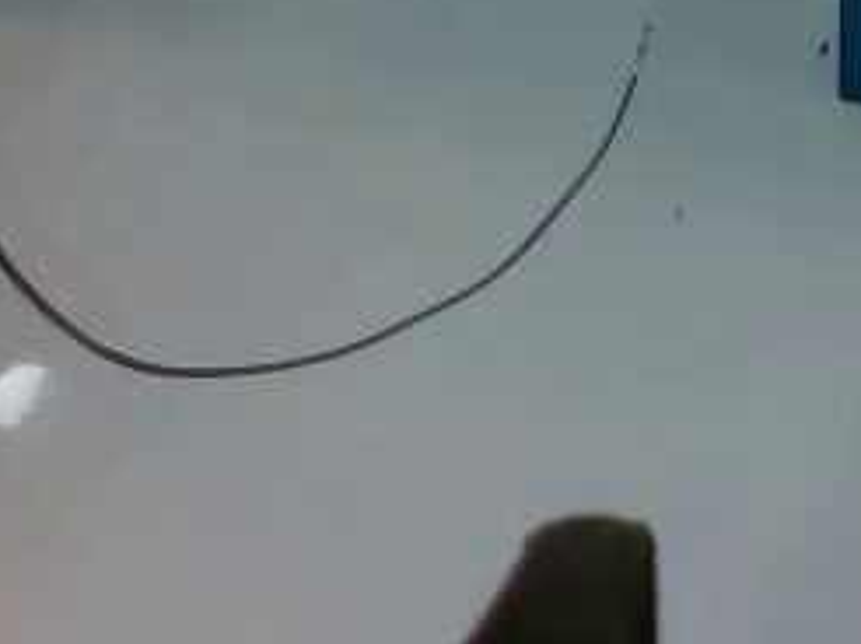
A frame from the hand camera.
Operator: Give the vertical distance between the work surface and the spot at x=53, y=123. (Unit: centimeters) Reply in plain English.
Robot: The spot at x=53, y=123 is 0.0 centimetres above the work surface.
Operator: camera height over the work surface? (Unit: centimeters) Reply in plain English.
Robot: The camera is 37.0 centimetres above the work surface.
